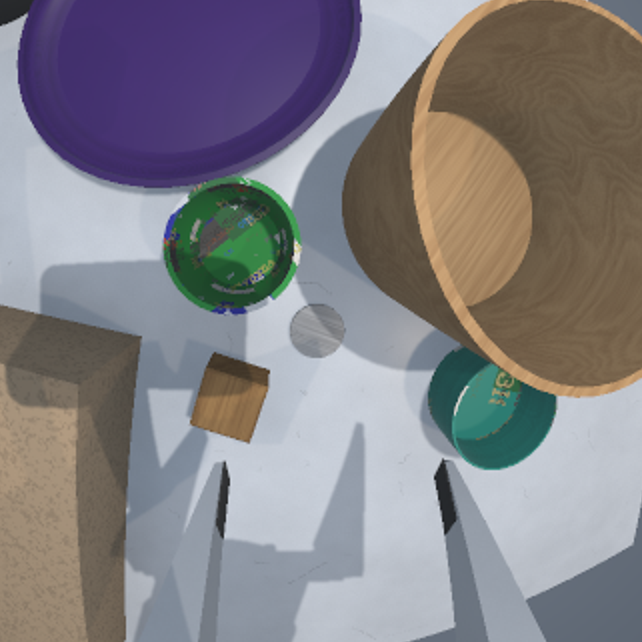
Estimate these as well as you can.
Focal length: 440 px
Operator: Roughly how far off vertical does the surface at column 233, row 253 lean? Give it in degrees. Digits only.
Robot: 90
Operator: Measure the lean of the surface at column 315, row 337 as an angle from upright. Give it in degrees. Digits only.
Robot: 90
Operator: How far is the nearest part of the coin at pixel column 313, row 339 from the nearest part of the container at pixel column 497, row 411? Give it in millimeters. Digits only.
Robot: 48
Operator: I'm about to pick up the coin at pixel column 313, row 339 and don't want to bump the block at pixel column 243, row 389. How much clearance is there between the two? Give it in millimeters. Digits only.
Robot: 15
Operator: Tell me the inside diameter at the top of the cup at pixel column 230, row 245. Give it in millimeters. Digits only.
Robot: 42
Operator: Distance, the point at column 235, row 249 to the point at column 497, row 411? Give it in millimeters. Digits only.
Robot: 151
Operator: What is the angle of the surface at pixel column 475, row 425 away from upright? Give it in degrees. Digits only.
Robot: 90
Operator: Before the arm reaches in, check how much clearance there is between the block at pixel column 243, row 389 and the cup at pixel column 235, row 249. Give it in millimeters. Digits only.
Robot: 26
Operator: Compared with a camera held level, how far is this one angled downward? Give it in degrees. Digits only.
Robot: 78
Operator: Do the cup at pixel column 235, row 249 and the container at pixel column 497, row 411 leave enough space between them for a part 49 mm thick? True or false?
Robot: True
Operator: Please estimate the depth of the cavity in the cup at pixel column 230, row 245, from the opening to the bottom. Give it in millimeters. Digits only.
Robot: 36
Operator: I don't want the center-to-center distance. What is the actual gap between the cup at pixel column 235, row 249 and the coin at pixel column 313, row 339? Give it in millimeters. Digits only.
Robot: 20
